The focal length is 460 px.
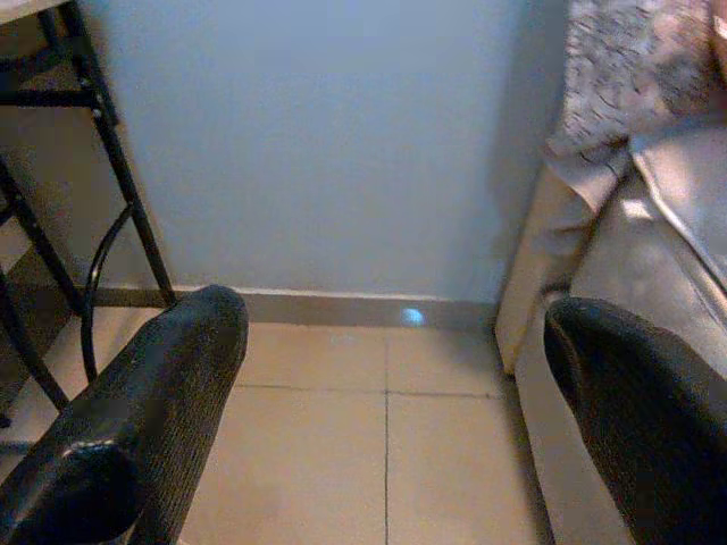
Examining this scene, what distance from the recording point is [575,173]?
0.592m

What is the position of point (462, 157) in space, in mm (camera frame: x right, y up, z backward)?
(177, 199, -815)

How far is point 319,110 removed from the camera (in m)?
0.775

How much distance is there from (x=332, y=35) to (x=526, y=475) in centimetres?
78.8

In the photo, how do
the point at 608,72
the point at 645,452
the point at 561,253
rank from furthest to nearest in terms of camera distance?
the point at 561,253 > the point at 608,72 > the point at 645,452

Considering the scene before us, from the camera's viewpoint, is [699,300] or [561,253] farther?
[561,253]

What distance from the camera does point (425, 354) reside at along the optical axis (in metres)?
0.992

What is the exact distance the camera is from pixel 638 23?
49.1 cm

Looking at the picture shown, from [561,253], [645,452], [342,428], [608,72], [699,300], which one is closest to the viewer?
[645,452]

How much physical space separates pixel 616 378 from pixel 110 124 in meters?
0.839

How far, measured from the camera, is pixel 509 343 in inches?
35.14

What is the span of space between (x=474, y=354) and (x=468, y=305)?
0.106 metres

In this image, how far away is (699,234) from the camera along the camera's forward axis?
0.437m

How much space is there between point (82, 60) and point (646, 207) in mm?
776

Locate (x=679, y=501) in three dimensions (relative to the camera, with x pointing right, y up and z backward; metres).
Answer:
(0.044, -0.032, -0.064)

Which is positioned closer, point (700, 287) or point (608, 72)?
point (700, 287)

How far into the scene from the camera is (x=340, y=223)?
907mm

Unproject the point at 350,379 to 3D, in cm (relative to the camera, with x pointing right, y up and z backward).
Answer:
(-2.4, -22.4, -94.7)

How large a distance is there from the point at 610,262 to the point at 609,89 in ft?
0.659

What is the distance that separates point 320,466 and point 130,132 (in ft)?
2.218

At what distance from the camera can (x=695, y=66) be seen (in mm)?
495

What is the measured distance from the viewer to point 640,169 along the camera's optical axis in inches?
20.22

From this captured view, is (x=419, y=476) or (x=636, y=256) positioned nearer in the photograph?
(x=636, y=256)
